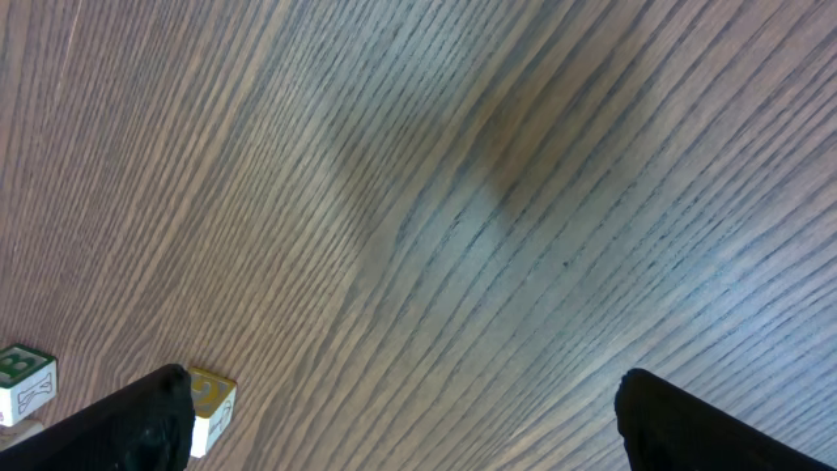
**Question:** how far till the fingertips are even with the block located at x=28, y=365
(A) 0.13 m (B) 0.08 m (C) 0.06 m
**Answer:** (A)

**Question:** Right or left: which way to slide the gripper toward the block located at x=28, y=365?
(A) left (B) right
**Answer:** (A)

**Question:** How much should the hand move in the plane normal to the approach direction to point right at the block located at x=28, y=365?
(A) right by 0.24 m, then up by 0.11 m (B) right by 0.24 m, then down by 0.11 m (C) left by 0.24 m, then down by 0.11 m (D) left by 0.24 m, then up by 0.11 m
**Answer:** (C)

